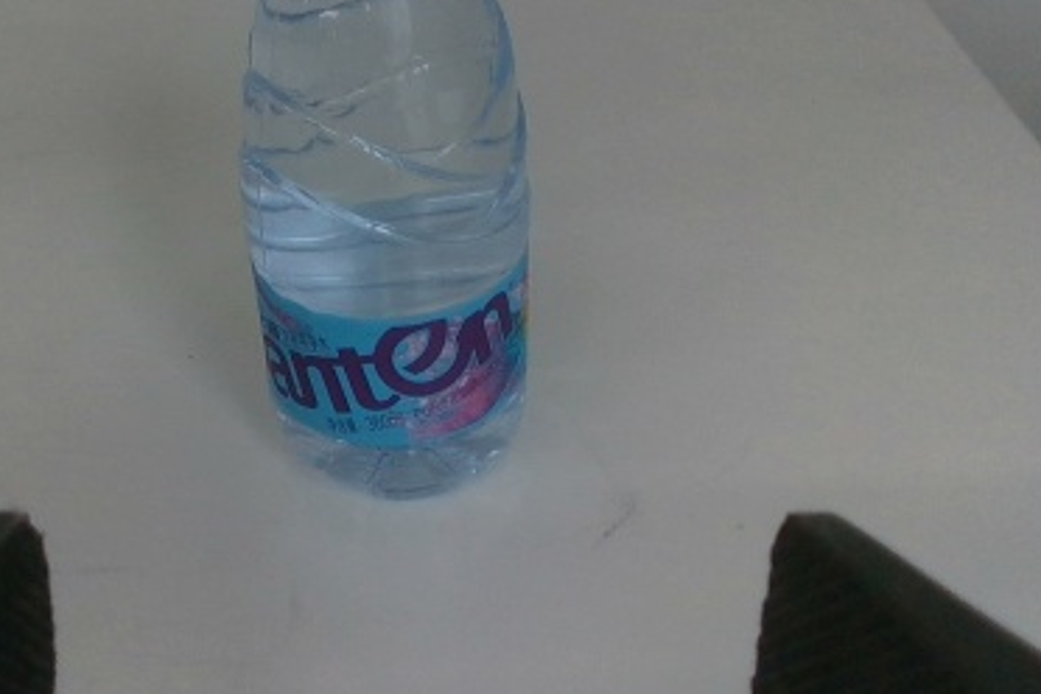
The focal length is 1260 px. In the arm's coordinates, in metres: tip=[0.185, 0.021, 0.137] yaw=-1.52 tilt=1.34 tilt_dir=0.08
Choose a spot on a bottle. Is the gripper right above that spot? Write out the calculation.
Bottle: at (387, 135)
Going straight down, the gripper lands: below the image
Error right in the image ≈ -0.001 m
Error up in the image ≈ 0.147 m
Image right, in the arm's axes = (cos(yaw), sin(yaw)) = (cos(-1.52), sin(-1.52)) = (0.051, -0.999)
Image up, in the arm's axes = (-sin(yaw), cos(yaw)) = (0.999, 0.051)
Move = error right × image right + error up × image up = -0.001 × (0.051, -0.999) + 0.147 × (0.999, 0.051) = (0.147, 0.008) m
New position = tip + move = (0.185, 0.021) + (0.147, 0.008) = (0.332, 0.029) m
Distance to move = √(0.147² + 0.008²) = 0.147 m
Lined up (within 0.02 m)? 0.147 ≥ 0.02, so no
